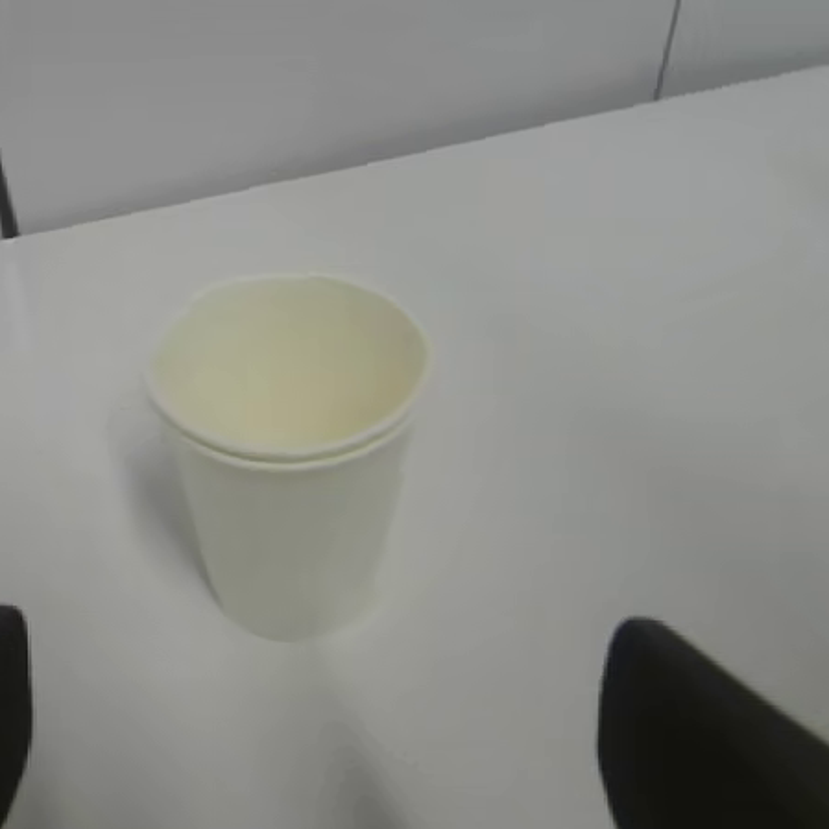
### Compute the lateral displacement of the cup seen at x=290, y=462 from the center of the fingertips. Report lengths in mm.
left 7

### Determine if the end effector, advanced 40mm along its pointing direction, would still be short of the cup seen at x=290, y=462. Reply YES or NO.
YES

